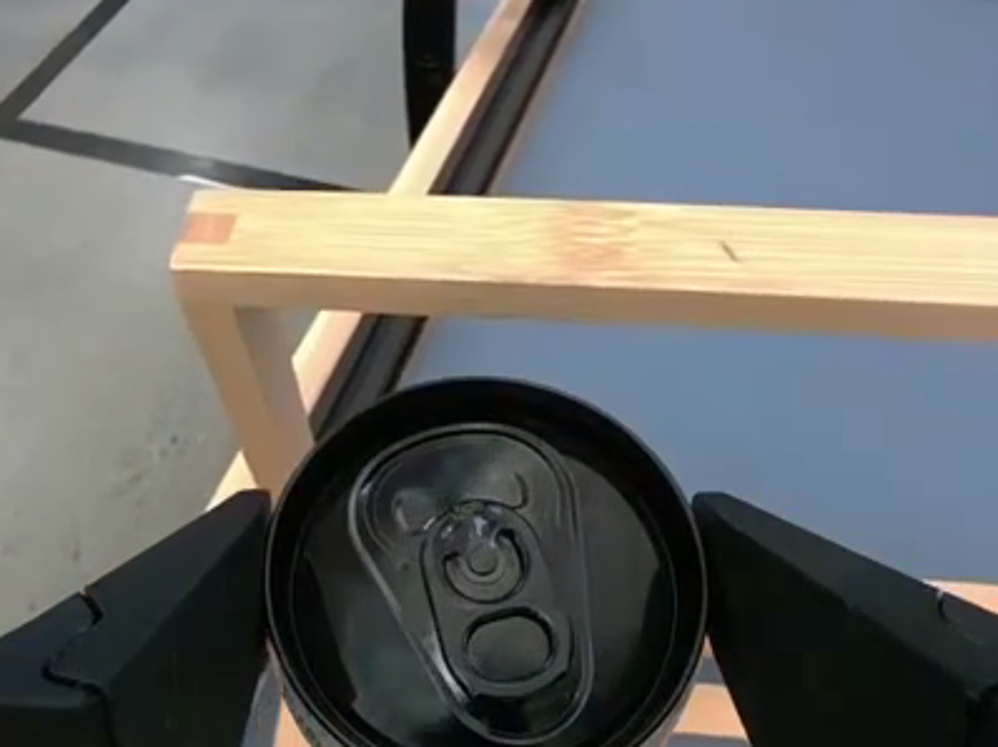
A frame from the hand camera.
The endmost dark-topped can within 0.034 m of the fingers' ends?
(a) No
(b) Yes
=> (b) Yes
